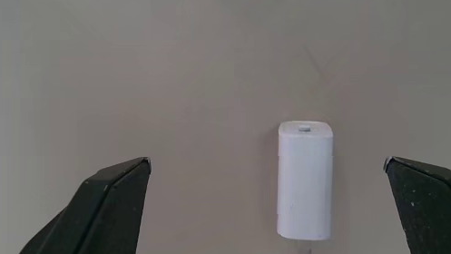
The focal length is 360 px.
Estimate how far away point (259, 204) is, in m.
0.177
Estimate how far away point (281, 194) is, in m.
0.156
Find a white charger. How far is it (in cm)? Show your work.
Position in the image: (306, 180)
Opposite edges: (278, 180), (331, 181)
Apparent span = √((331 - 278)² + (181 - 180)²) = 53 px
True span ≈ 2.2 cm
Depth = focal length · true span / apparent span = 360 · 2.2 / 53 = 14.9 cm
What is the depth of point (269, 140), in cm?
17.1
